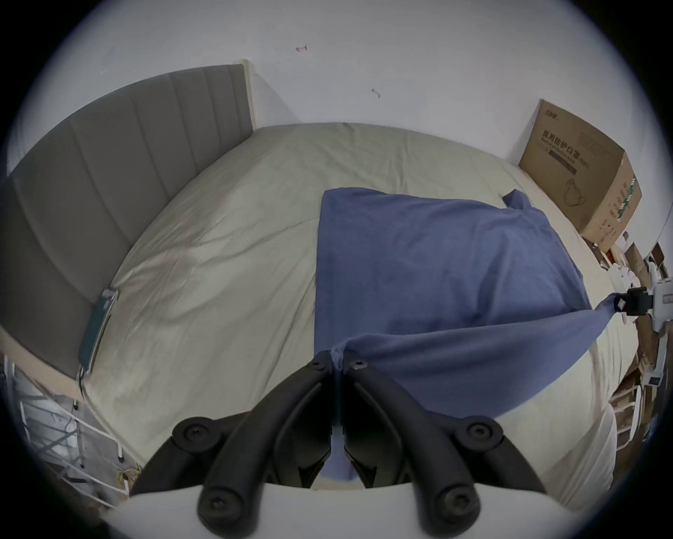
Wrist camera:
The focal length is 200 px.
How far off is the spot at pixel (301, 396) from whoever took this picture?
2.6 inches.
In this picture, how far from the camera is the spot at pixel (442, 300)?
8.7 inches.
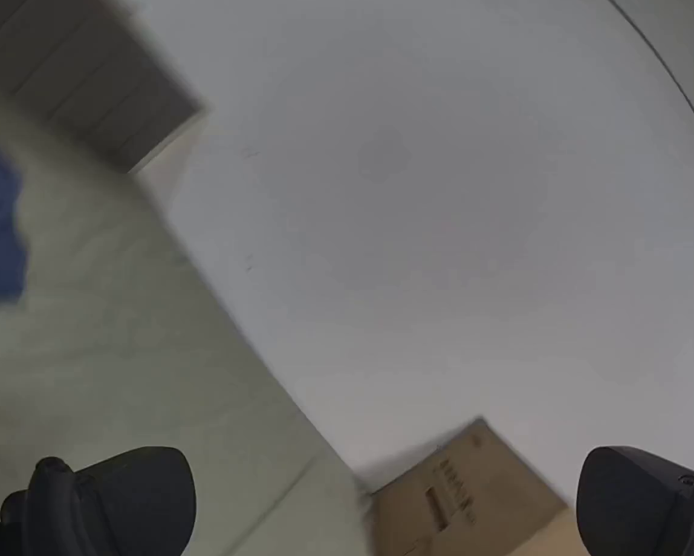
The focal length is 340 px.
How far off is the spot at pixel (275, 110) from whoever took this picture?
45.6 inches.
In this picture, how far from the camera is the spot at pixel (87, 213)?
22.6 inches.
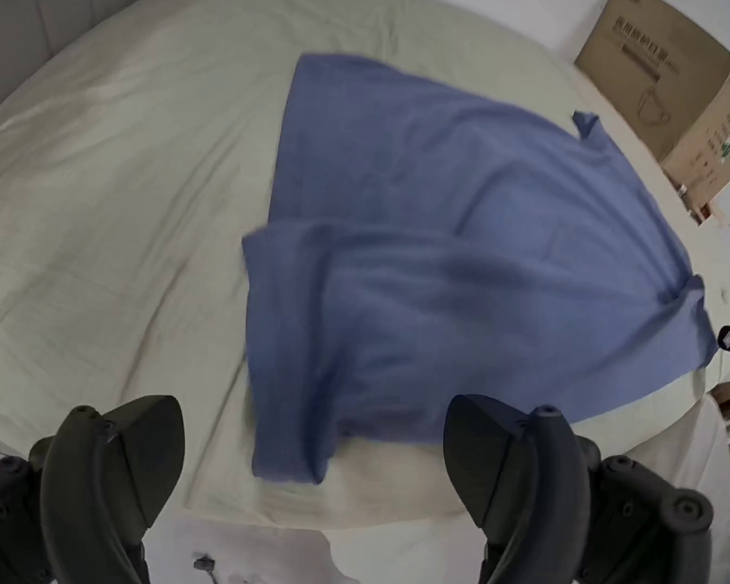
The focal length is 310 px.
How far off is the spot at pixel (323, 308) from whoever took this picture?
6.4 inches.
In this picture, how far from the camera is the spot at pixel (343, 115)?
9.4 inches.
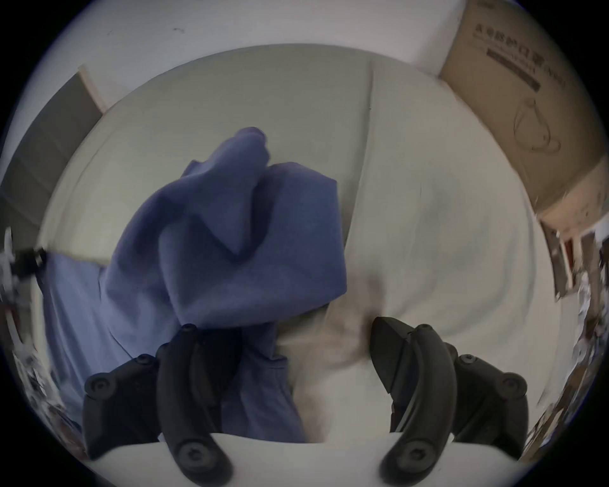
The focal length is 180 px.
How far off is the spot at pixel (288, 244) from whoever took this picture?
3.5 inches.
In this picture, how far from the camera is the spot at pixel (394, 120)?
5.9 inches.
